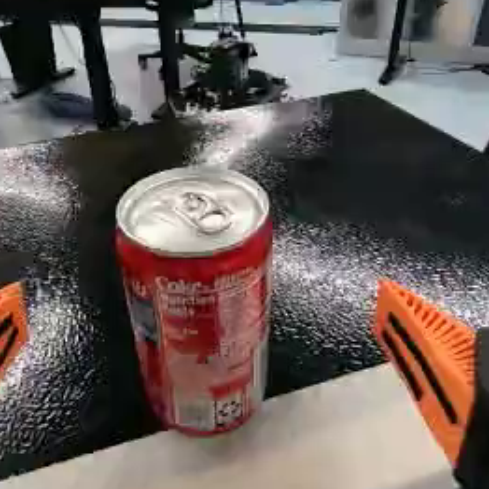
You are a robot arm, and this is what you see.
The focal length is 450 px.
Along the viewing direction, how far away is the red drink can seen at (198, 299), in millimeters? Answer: 148 mm
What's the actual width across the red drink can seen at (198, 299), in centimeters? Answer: 5.2 cm
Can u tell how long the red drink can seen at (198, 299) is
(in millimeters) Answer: 112 mm
